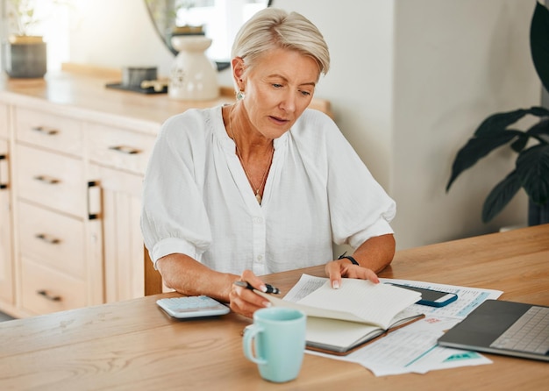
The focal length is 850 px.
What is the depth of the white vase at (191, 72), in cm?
323.8
